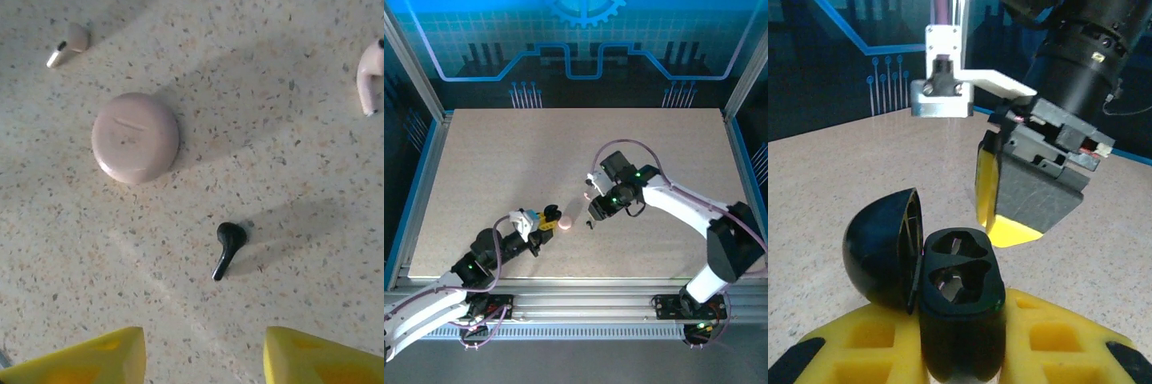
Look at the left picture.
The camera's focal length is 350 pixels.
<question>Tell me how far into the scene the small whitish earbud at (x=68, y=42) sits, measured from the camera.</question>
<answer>0.200 m</answer>
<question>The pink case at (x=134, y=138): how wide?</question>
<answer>0.048 m</answer>
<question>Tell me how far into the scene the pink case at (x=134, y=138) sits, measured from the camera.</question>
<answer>0.182 m</answer>
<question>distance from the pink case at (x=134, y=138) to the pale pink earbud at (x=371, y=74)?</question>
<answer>0.118 m</answer>
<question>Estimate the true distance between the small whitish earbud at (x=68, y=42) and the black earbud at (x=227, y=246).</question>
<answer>0.149 m</answer>
